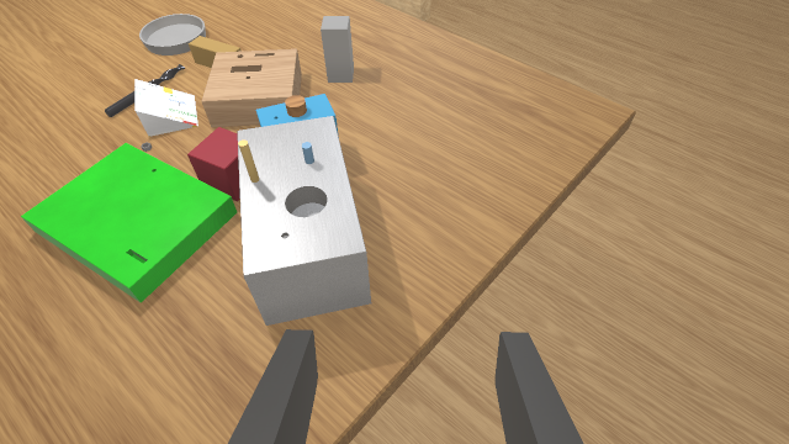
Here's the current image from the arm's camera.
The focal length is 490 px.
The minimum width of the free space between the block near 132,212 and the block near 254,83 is 85mm.
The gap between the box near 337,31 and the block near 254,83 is 36mm.
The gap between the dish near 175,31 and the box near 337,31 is 203mm.
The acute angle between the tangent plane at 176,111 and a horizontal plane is 33 deg.
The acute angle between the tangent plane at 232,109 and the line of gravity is 0 deg.
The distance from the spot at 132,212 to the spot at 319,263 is 226mm.
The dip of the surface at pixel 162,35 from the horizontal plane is 2 deg.
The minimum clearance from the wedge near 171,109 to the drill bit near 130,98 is 14mm.
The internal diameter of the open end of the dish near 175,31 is 87mm.
